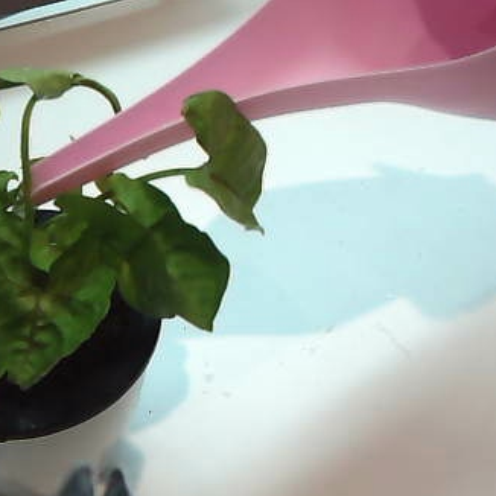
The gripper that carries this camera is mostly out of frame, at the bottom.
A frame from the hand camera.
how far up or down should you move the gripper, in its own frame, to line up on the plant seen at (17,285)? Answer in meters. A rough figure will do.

0.06 m down

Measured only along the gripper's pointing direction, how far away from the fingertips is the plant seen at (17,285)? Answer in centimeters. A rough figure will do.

about 14 cm

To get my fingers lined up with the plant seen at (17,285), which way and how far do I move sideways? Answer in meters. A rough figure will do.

0.05 m to the left

